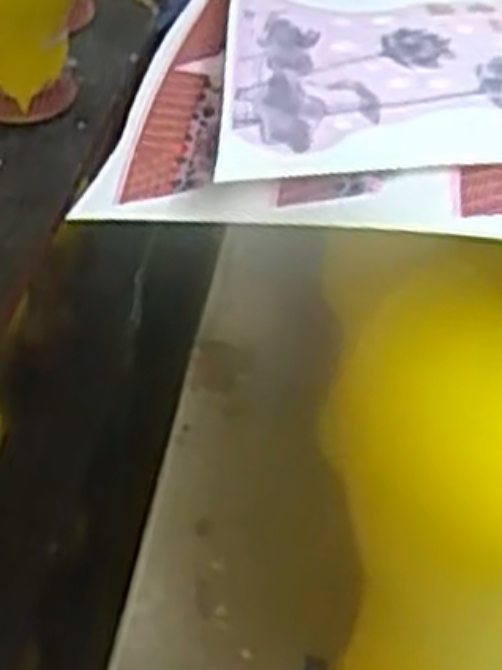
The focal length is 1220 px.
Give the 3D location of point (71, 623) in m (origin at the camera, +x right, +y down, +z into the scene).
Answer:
(-0.143, 0.230, 0.977)

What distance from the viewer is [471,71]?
33.1cm

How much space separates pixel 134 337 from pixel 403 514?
58.8cm

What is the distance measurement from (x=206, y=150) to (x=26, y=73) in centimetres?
47.9

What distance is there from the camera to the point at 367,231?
0.30 meters

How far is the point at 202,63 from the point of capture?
0.36m

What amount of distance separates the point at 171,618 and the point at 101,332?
48.6 cm

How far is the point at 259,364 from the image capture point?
0.56m

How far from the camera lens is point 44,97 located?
0.80m

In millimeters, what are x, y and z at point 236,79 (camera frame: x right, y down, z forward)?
(-4, -71, 341)

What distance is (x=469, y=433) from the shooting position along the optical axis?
0.31 meters

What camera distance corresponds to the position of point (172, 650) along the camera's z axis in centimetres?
44.0

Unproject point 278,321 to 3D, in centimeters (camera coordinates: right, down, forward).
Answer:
(1.2, -0.7, 58.0)

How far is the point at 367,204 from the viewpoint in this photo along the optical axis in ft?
0.98

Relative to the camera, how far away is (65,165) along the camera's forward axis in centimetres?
80.3
